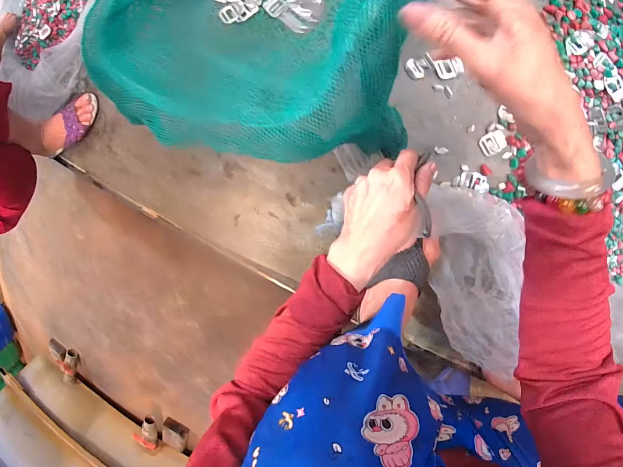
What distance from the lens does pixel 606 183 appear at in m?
0.14

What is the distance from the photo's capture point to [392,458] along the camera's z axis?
5.59 inches

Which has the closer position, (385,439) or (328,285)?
(385,439)

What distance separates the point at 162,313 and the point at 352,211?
78.5 centimetres

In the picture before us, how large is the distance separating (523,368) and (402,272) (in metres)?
0.23

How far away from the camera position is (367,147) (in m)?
0.40

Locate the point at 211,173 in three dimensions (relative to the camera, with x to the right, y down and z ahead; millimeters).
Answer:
(-161, -98, 522)

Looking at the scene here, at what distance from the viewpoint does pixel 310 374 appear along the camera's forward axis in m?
0.23

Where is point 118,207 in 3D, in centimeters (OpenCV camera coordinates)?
(-51.3, -7.2, 78.2)

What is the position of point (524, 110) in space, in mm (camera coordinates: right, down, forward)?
(107, -65, 138)

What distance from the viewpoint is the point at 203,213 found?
0.56m

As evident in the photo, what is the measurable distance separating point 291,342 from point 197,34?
1.425ft

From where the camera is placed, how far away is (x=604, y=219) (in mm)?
146

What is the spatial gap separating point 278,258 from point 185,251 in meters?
0.34

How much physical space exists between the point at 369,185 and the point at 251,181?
0.805 ft

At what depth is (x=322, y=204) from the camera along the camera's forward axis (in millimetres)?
507

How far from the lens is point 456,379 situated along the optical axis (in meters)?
0.55

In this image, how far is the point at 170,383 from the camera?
3.340ft

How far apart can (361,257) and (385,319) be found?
2.27 inches
